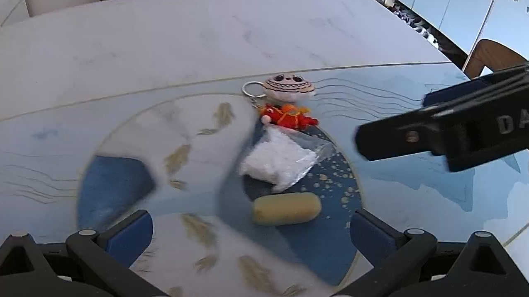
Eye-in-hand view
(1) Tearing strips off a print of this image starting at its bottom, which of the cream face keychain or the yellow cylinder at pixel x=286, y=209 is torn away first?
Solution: the yellow cylinder
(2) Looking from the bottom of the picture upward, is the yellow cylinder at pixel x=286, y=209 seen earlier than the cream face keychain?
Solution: yes
